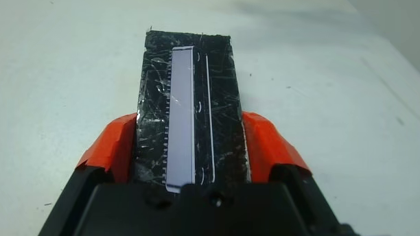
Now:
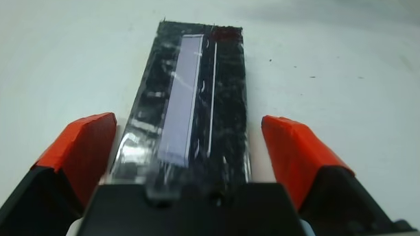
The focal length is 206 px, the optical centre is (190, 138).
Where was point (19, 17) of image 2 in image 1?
out of view
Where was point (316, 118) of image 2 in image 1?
[306, 123]
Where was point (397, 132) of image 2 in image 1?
[378, 130]
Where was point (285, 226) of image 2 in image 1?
on the gripper
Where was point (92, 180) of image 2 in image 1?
out of view
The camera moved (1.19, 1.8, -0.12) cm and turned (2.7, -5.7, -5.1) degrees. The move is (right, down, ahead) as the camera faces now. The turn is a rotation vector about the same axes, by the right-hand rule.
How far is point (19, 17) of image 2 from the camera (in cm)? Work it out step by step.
Match in image 1: out of view, so can't triangulate
Estimated depth ≈ 19.0 cm
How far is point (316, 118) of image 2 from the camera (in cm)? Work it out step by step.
Match in image 1: (306, 123)
Lens distortion: small
With the camera's turn undone = (306, 123) rotated by (-2.7, 5.7, 5.1) degrees = (335, 144)
Disparity in y = 144 - 118 = 26 px
Pixels from centre = 144 - 138 = 6 px
Depth = (focal length × move down - pixels from centre × move ahead) / disparity = (206 × 1.8 - 6 × (-0.12)) / 26 = (370.8 - (-0.72)) / 26 = 371.52 / 26 = 14.3 cm
